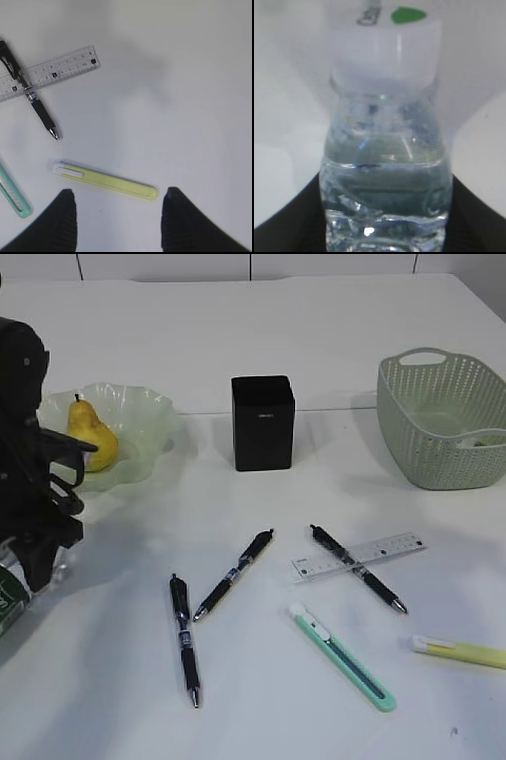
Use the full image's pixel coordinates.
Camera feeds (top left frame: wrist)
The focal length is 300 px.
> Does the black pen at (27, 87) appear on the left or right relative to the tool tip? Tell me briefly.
For alignment with the black pen at (27, 87), the direction of travel is left.
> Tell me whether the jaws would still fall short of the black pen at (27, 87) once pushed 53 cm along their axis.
No
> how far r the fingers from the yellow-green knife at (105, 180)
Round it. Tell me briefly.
Distance from the claw tips to the yellow-green knife at (105, 180) is estimated at 24 cm.
